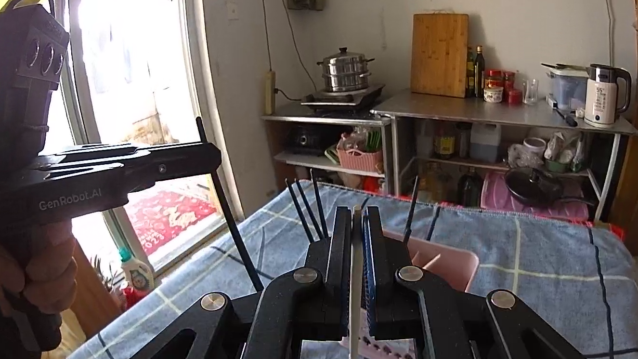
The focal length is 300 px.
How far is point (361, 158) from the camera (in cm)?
140.1
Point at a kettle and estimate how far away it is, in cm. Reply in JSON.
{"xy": [602, 111], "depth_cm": 83.6}
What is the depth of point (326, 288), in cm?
7.6
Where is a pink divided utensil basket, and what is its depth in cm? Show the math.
Pixel: (351, 158)
Edges: (339, 160), (383, 161)
Size in the image = √((383 − 339)² + (161 − 160)²) = 44 px
True size ≈ 22.3 cm
Depth = focal length × true size / size in the image = 300 × 22.3 / 44 = 152.0 cm
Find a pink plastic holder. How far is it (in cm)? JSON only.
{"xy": [458, 265], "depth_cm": 28.7}
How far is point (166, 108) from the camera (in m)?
3.138
